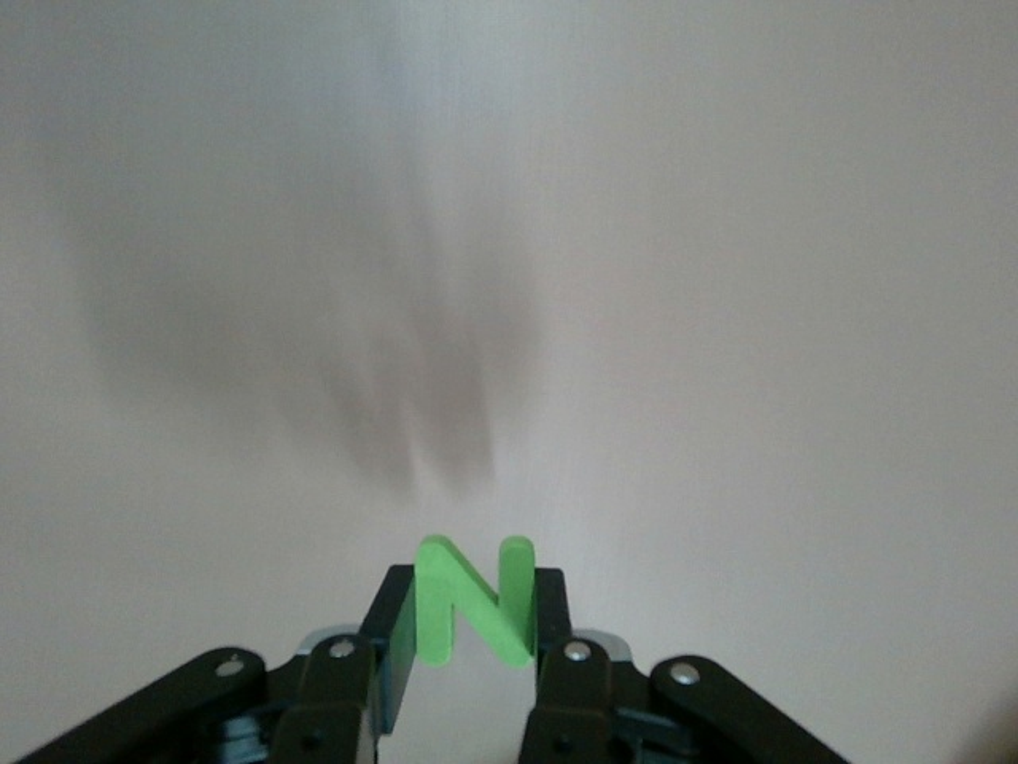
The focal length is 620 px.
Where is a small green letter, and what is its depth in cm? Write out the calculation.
Position in the image: (450, 588)
Endpoints: (415, 600), (532, 600)
Span in pixels = 532 − 415 = 117 px
True span ≈ 2.7 cm
Depth = focal length × true span / span in pixels = 620 × 2.7 / 117 = 14.3 cm
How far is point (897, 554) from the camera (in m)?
0.240
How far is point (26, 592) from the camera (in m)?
0.198
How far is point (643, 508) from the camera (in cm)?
22.2
